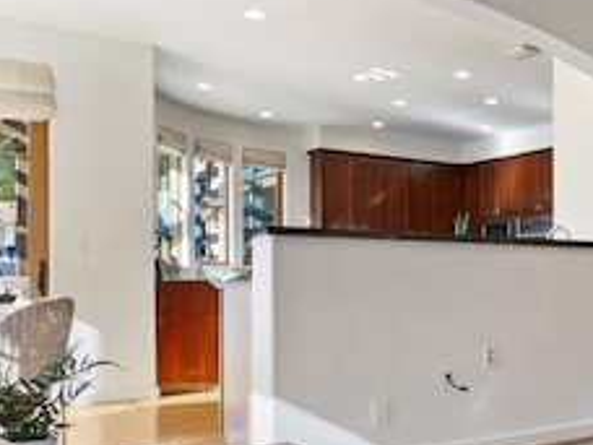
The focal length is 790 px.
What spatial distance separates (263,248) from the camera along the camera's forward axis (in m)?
3.45

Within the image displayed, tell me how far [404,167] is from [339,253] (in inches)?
220

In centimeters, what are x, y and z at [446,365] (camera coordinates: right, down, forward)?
(73, 70, 375)

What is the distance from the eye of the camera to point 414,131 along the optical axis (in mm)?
8893

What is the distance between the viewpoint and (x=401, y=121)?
839 cm

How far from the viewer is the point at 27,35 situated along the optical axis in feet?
19.8

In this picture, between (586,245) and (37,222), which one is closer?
(586,245)

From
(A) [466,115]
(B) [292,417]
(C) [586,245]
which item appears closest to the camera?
(B) [292,417]

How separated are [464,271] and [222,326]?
149 cm

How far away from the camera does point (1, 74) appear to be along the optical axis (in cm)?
589

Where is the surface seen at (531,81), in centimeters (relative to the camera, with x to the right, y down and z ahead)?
(196, -118, 644)

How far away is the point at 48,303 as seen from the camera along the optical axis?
12.8 feet

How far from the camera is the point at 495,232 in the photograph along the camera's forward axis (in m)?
8.67

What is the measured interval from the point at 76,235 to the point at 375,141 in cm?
379

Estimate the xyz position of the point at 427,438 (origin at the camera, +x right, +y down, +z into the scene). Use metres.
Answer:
(0.63, 1.03, 3.67)

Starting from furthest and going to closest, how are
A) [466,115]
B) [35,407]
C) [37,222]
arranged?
[466,115] > [37,222] > [35,407]

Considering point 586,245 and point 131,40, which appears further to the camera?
point 131,40

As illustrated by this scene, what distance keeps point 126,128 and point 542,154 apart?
412 cm

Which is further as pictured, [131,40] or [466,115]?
[466,115]

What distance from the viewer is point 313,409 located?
3436 mm

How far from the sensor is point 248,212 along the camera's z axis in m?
8.44

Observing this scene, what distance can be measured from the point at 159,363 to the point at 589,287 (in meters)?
3.73

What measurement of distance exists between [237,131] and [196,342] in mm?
2561
